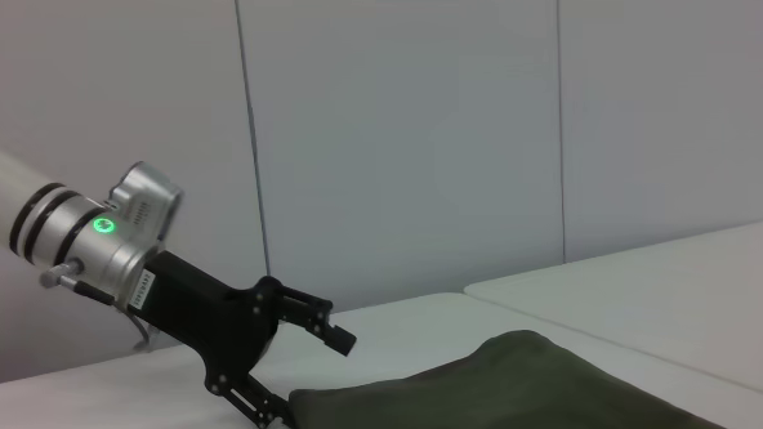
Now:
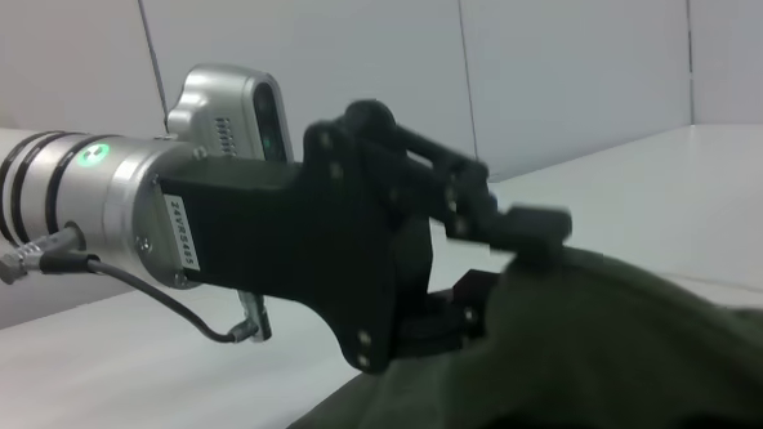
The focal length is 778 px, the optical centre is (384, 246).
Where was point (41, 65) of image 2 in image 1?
[143, 112]
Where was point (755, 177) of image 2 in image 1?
out of view
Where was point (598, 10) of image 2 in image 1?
[706, 90]
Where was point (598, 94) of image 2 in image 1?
[699, 176]
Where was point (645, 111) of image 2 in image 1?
[748, 196]
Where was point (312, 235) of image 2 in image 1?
moved
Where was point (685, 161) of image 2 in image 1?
out of view
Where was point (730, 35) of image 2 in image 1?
out of view
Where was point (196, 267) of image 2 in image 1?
moved
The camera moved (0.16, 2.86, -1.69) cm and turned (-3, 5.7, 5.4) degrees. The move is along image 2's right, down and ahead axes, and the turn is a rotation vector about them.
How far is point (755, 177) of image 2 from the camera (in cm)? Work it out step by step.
In image 1: out of view, so can't triangulate
Depth by eye ~ 85.2 cm
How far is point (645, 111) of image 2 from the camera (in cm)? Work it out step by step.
In image 1: (748, 196)
Lens distortion: small
Without the rotation = (748, 196) rotated by (3, -5.7, -5.4) degrees = (652, 128)
Shift in y = 128 - 111 = 17 px
Pixels from centre = 128 - 246 = -118 px
Depth = (focal length * move down - pixels from centre * move ahead) / shift = (778 * 2.86 - (-118) * (-1.69)) / 17 = (2225.08 - 199.42) / 17 = 2025.66 / 17 = 119.2 cm
